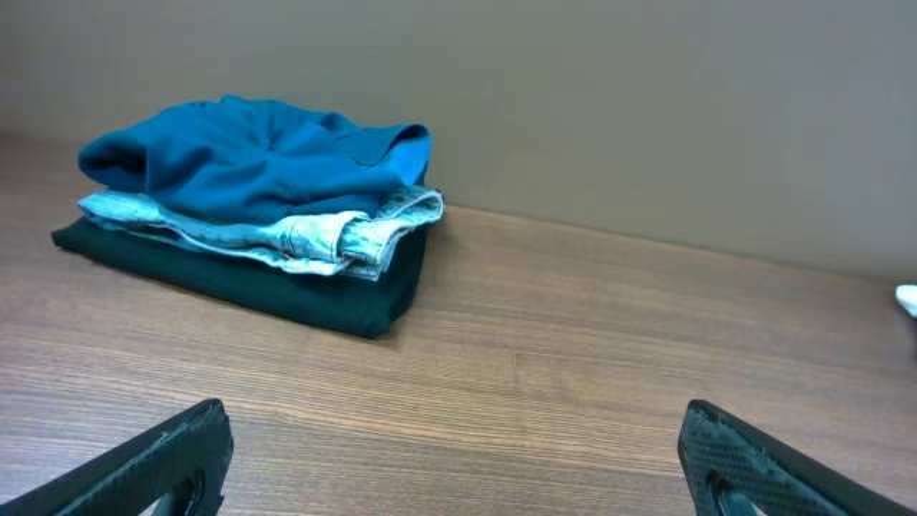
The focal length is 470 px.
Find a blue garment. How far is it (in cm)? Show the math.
Location: (237, 159)
Edges: (87, 145), (421, 179)
Span in the image = √((421 − 87)² + (179 − 145)²) = 336 px
Actual span ≈ 26.8 cm
Distance from the camera = focal length × actual span / span in the image = 470 × 26.8 / 336 = 37.5 cm
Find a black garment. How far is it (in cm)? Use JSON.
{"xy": [348, 306], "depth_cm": 36.9}
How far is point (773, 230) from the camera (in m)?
0.645
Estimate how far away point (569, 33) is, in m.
0.516
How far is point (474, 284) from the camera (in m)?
0.468
